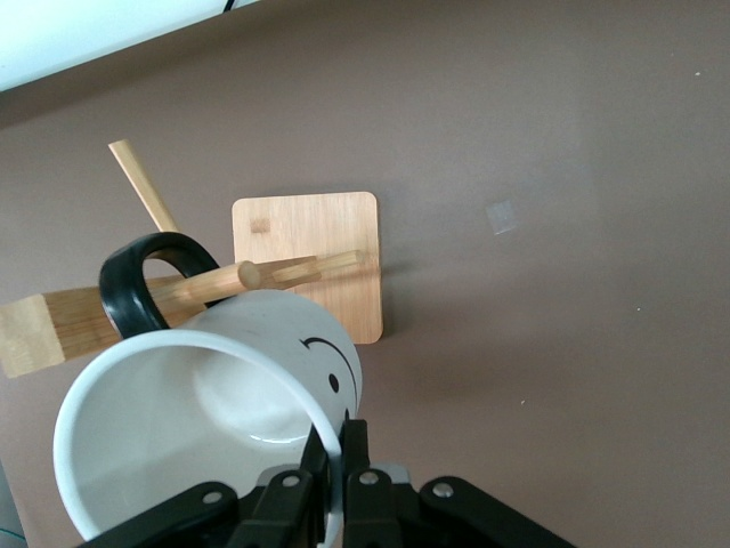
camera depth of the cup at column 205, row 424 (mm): 197
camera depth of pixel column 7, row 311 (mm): 152
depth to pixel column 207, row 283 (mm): 148
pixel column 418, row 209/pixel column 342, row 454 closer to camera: pixel column 342, row 454
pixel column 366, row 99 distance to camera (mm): 454
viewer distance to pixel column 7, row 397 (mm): 564
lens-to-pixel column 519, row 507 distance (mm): 463
